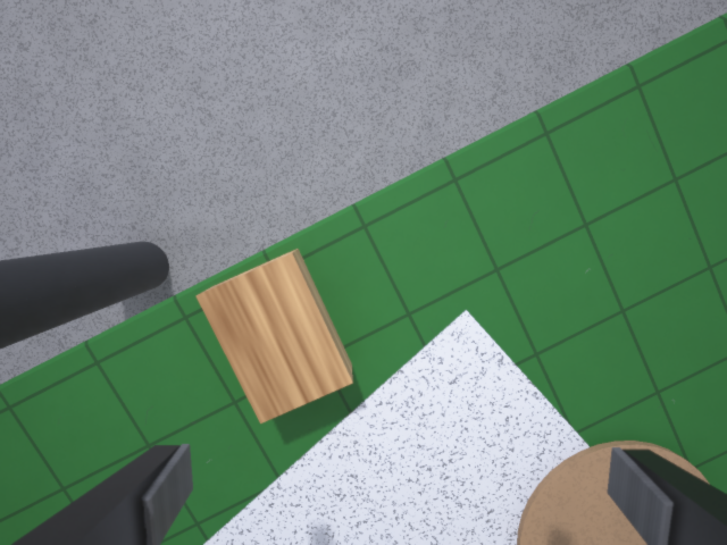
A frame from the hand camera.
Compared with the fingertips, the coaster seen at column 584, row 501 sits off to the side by ten centimetres to the right.
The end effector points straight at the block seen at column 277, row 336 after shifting five centimetres to the left and one centimetre up.
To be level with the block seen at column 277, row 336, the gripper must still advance eight centimetres.
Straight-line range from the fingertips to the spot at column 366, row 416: eleven centimetres.
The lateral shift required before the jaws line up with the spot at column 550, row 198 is eight centimetres to the right.
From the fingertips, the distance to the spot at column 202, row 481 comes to fifteen centimetres.
